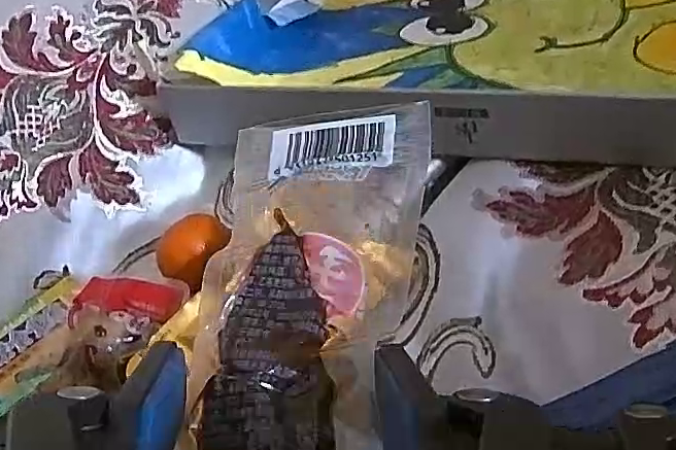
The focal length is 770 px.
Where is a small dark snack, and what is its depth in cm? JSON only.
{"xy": [267, 405], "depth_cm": 13.1}
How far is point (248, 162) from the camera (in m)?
0.191
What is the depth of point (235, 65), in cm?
43.5
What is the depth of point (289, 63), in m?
0.454
